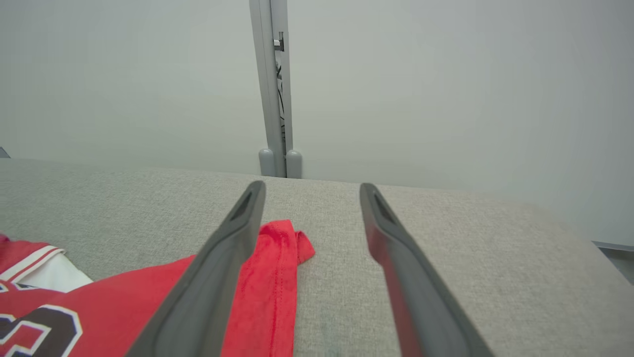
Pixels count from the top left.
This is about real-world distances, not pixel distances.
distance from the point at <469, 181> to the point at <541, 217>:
325 mm
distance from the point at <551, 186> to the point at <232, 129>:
780 mm
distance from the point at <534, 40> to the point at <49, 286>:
709 mm
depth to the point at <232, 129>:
584 mm
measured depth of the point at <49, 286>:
187 mm
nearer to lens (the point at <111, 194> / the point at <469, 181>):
the point at <111, 194>
